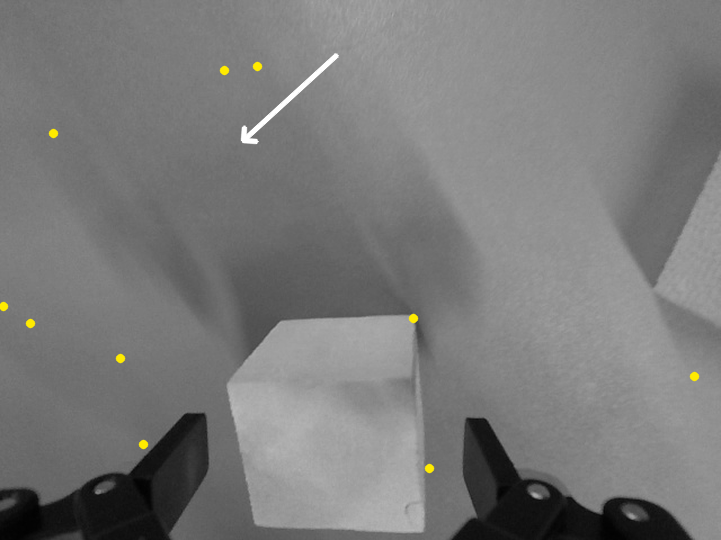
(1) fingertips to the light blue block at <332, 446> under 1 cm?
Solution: no
